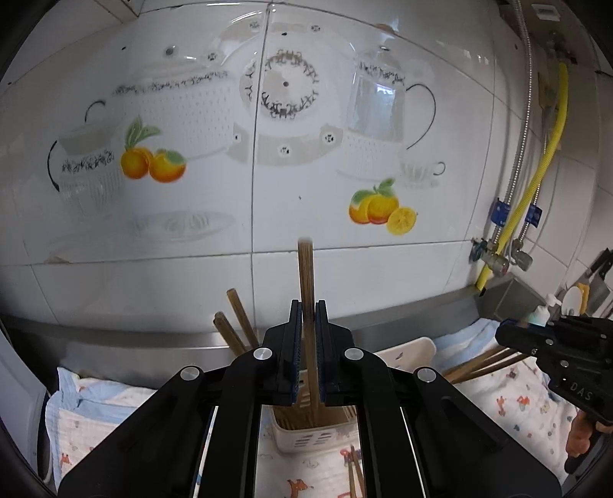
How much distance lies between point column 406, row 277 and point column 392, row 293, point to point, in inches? I get 1.3in.
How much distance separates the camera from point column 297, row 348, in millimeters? Roughly 86mm from the viewpoint.
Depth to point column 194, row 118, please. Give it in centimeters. Close to 15.8cm.
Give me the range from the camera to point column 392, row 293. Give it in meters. Depth: 0.332m.
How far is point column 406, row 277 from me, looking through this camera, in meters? Close to 0.325m.
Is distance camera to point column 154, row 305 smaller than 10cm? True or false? false
